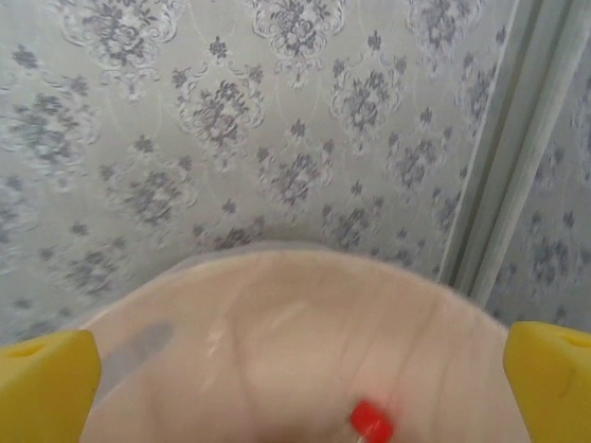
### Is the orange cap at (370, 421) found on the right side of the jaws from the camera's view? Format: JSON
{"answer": true}

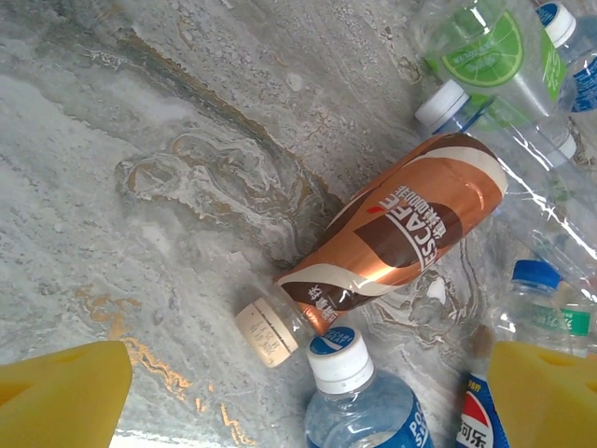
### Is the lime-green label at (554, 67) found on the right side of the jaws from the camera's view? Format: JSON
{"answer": true}

